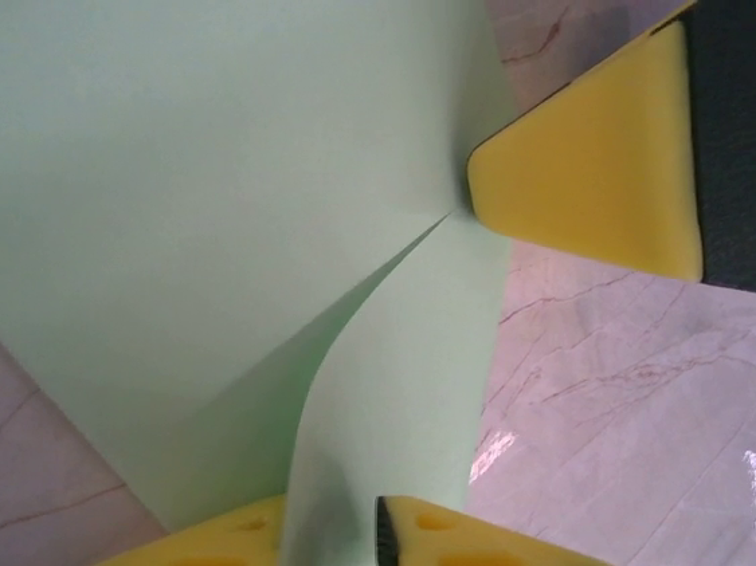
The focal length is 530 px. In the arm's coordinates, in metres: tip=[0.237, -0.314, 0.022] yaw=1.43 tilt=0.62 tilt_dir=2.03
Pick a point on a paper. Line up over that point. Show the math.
Paper: at (392, 405)
Spot straight below the gripper: (335, 518)
Error right in the picture ≈ 0.014 m
Error up in the picture ≈ 0.018 m
Picture right, in the arm's axes = (cos(yaw), sin(yaw)) = (cos(1.43), sin(1.43)) = (0.140, 0.990)
Picture up, in the arm's axes = (-sin(yaw), cos(yaw)) = (-0.990, 0.140)
Move = error right × picture right + error up × picture up = 0.014 × (0.140, 0.990) + 0.018 × (-0.990, 0.140) = (-0.016, 0.016) m
New position = tip + move = (0.237, -0.314) + (-0.016, 0.016) = (0.221, -0.298) m
Distance to move = √((-0.016)² + 0.016²) = 0.023 m
Lined up before moving (within 0.02 m)? 0.023 ≥ 0.02, so no
